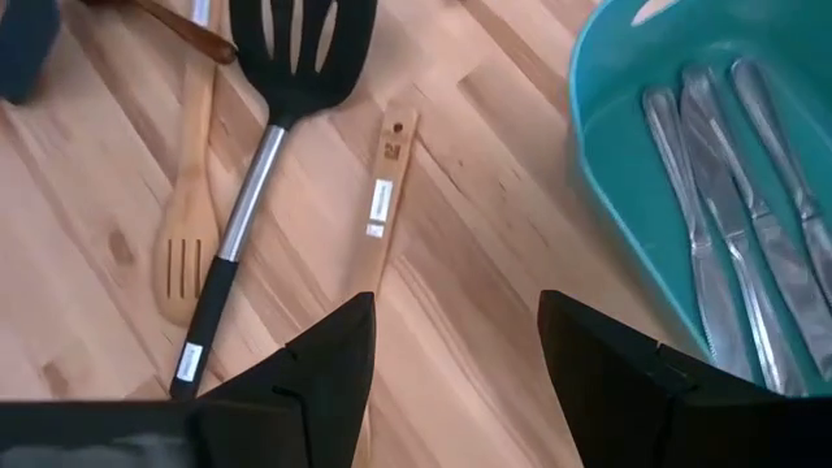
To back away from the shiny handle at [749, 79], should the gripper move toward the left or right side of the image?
left

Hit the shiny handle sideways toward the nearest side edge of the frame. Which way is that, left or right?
right

